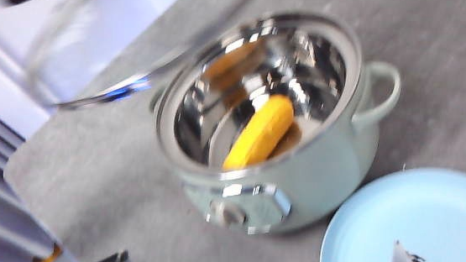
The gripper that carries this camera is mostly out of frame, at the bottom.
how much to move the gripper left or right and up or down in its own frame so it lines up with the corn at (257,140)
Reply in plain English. Move the gripper 9 millimeters to the left and 37 millimeters down.
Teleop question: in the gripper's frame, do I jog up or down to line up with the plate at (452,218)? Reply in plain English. The gripper should go down.
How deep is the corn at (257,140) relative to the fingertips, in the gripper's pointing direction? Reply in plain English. I'd say 318 millimeters.
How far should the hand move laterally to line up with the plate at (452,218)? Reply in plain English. Approximately 193 millimeters to the right.
